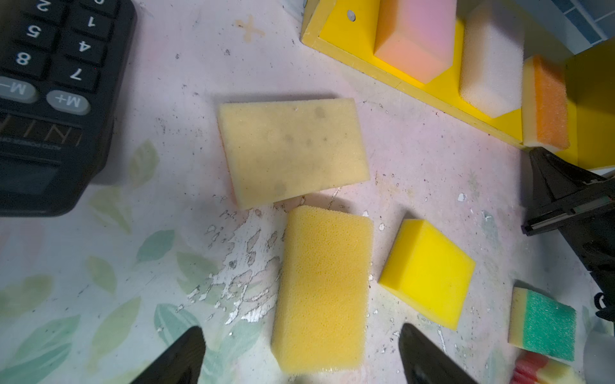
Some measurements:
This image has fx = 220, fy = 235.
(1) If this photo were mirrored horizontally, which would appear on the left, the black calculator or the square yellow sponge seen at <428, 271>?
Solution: The square yellow sponge.
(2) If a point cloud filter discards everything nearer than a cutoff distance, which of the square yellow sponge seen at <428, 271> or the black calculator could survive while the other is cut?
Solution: The square yellow sponge.
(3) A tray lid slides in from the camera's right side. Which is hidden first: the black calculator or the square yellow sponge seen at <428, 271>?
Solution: The square yellow sponge.
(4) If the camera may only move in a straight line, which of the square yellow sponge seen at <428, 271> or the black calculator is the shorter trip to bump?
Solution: The black calculator.
